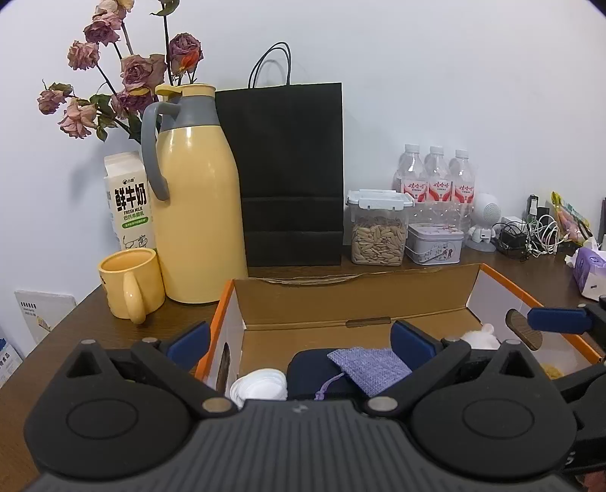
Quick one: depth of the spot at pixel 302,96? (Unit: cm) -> 42.0
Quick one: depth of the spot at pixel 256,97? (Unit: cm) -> 42.8
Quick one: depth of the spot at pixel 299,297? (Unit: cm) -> 32.3
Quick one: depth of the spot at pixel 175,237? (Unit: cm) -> 35.2
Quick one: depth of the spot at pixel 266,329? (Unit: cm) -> 32.8
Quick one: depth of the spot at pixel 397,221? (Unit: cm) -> 46.9
